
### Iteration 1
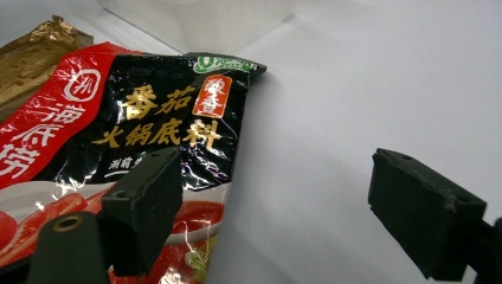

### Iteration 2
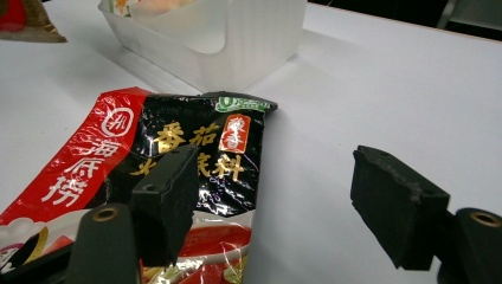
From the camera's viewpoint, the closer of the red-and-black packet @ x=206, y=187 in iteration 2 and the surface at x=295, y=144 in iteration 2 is the red-and-black packet @ x=206, y=187 in iteration 2.
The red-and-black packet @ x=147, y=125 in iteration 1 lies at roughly 147 mm from the camera.
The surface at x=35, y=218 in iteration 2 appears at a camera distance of 141 mm.
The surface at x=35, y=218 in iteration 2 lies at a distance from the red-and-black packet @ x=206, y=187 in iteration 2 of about 95 mm.
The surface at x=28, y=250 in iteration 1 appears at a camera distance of 98 mm.
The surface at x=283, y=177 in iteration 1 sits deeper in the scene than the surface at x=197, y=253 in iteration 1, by 49 mm.
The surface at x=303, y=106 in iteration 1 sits 183 mm from the camera.
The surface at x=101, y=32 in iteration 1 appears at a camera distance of 271 mm.
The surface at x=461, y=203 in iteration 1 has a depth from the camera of 58 mm.
